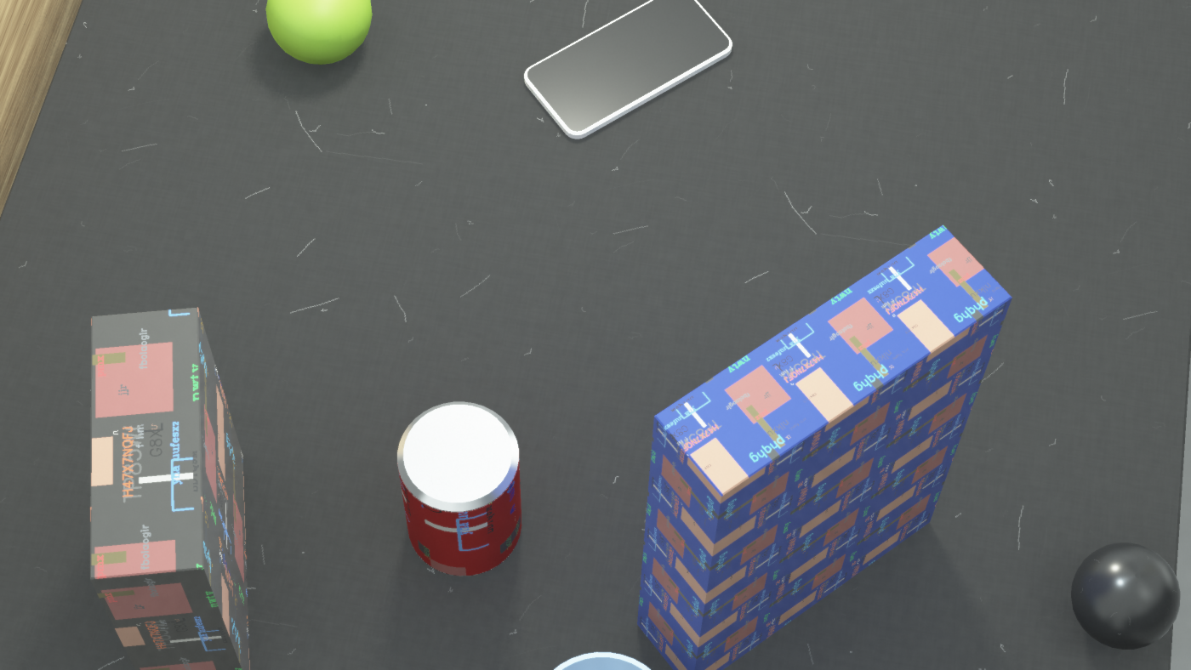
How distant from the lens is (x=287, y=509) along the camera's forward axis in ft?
4.64

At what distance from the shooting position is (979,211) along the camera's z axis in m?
1.53

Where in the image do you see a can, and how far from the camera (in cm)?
[461, 488], 130.3 cm

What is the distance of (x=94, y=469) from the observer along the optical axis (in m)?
1.21

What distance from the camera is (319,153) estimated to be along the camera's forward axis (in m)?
1.55

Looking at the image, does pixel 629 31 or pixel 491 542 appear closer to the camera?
pixel 491 542

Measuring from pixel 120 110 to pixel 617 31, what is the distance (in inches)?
14.38

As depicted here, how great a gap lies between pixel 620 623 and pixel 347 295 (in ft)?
1.00

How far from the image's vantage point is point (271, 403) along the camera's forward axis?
145.2 cm

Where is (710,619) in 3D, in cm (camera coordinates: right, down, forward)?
(6.7, 16.5, 125.8)

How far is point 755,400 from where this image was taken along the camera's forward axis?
3.684ft

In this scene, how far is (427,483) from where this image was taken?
51.36 inches

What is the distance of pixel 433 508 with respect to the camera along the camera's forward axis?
1303mm

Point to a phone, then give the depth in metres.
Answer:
(626, 64), 1.579 metres

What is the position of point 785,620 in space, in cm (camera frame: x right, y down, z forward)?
(12.0, 18.1, 137.1)

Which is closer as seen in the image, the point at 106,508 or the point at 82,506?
the point at 106,508

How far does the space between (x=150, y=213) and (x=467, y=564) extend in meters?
0.36

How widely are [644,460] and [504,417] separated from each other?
0.10m

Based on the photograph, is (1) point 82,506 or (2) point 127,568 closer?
(2) point 127,568
